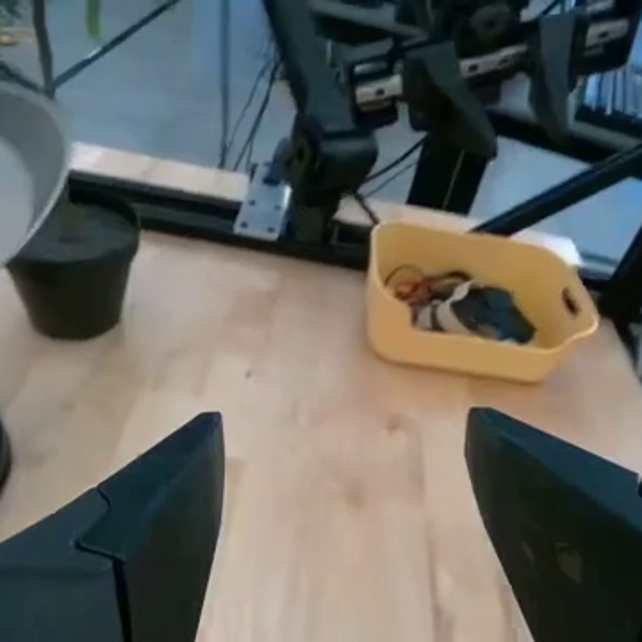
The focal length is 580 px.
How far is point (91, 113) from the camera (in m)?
2.88
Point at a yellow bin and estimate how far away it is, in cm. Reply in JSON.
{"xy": [507, 264], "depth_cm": 60.7}
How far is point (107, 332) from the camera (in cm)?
52.7
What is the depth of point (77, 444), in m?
0.43
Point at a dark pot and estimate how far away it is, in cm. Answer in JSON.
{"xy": [72, 264], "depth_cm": 43.9}
